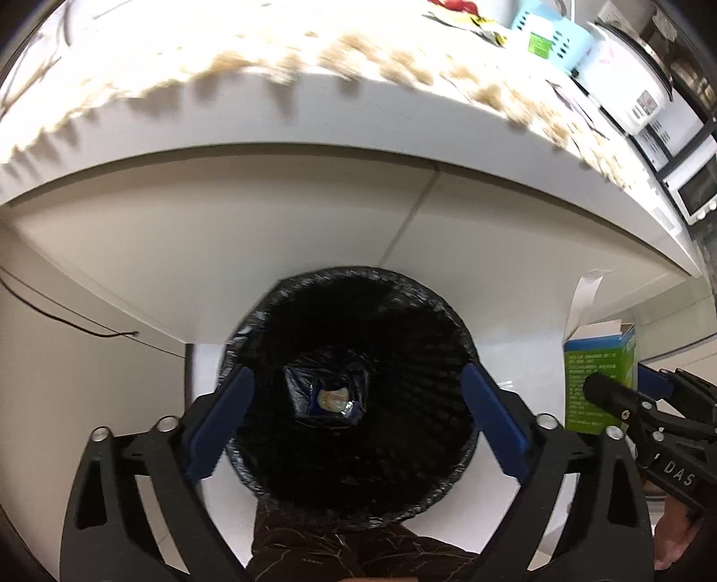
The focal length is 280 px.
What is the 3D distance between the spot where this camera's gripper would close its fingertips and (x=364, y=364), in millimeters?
347

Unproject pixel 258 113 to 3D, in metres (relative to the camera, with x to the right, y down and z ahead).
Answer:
(-0.040, -0.075, 0.090)

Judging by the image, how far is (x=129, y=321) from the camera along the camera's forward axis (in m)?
0.395

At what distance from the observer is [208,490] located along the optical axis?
0.647m

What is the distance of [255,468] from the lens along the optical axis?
21.0 cm

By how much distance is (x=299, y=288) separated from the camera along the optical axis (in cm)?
26.2

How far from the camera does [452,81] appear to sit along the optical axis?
86mm

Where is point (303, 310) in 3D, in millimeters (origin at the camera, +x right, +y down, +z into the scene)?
(-58, 17, 298)

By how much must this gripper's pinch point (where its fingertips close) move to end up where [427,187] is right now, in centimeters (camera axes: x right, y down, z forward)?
(4.8, -10.7, 4.0)

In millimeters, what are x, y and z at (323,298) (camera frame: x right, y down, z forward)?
(-35, 4, 298)

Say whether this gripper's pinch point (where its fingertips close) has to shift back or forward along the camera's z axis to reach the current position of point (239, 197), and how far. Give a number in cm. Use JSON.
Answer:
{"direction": "forward", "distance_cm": 3.4}

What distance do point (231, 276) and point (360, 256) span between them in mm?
144

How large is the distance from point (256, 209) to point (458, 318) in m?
0.234

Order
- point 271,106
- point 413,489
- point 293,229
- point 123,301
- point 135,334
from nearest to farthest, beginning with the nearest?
point 271,106 → point 293,229 → point 413,489 → point 123,301 → point 135,334

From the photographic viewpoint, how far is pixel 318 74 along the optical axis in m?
0.077

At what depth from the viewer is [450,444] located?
27.6 cm

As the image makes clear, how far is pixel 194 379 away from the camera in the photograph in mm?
721

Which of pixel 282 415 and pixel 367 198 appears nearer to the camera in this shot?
pixel 367 198

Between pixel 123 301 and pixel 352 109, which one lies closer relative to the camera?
pixel 352 109

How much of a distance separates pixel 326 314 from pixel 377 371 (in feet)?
0.587

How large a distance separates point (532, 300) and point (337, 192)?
0.409m

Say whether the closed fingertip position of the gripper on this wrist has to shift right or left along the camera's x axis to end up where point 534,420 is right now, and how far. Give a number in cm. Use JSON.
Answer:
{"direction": "right", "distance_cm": 5.6}

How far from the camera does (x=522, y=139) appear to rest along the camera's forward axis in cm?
10.3

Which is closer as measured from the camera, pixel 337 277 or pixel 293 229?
pixel 293 229

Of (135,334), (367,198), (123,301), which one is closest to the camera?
(367,198)

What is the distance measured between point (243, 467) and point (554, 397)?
1.284 metres

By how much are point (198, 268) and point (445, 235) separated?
24.6cm
